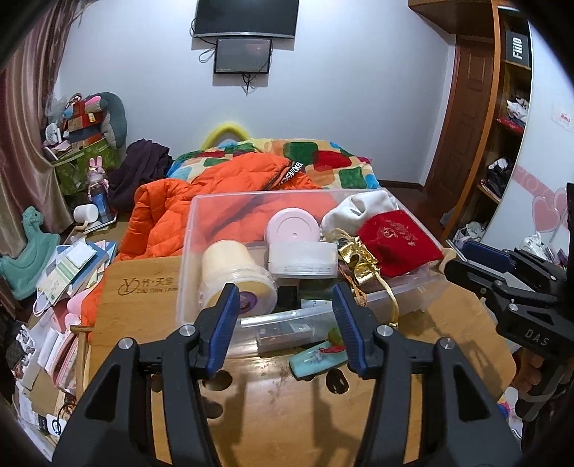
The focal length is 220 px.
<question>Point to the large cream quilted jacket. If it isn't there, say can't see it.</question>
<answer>can't see it</answer>
<question>From the camera, how far is pixel (311, 207)? Answer in a sentence.</question>
<answer>The estimated depth of pixel (311, 207) from the camera is 26.9 centimetres.</answer>
<question>Locate an orange jacket with one point. If it isn't there, say can't see it.</question>
<answer>(169, 216)</answer>
<question>Locate the red pouch with one point. If it isn't there, say can't see it.</question>
<answer>(398, 241)</answer>
<question>Is there a pink round lid in view? True or false?</question>
<answer>true</answer>
<question>Camera-to-pixel (426, 362) range? Answer in a sentence.</question>
<answer>The depth at pixel (426, 362) is 5.9 centimetres.</answer>
